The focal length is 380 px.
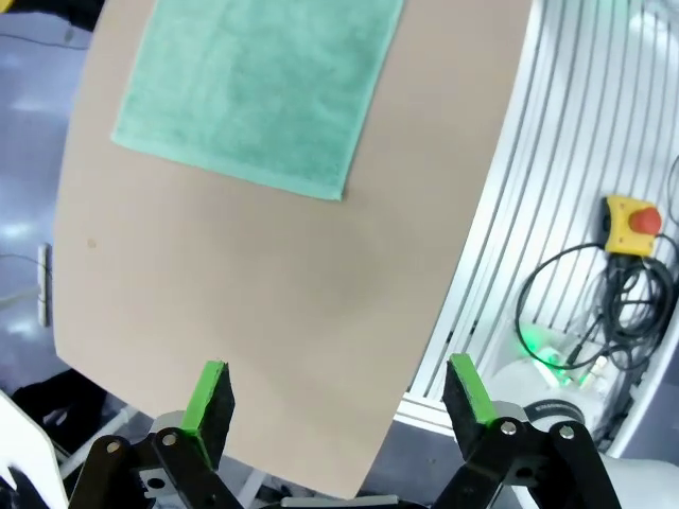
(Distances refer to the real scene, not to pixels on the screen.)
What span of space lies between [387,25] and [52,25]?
2.190 m

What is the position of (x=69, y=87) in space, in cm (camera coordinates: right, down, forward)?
(-133.4, -86.2, 143.3)

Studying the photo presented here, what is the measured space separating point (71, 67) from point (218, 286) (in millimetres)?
1810

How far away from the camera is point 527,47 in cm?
45.9

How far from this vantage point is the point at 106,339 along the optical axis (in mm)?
537

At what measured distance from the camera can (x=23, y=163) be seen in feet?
5.209

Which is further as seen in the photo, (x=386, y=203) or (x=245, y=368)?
(x=245, y=368)

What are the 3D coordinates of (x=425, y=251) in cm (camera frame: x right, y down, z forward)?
(9.5, -1.0, 41.3)

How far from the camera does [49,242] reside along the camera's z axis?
164.0 centimetres

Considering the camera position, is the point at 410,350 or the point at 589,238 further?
the point at 589,238

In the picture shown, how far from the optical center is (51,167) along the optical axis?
154.4 cm

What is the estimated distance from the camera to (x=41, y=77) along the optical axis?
1.461m

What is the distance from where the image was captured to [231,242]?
456 mm

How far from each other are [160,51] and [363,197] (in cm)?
33.9

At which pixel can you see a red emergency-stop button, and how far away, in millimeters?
[644,222], 386 millimeters

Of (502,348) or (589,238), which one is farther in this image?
(502,348)

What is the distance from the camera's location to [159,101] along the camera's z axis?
43.8 cm

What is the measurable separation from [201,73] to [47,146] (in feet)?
5.836
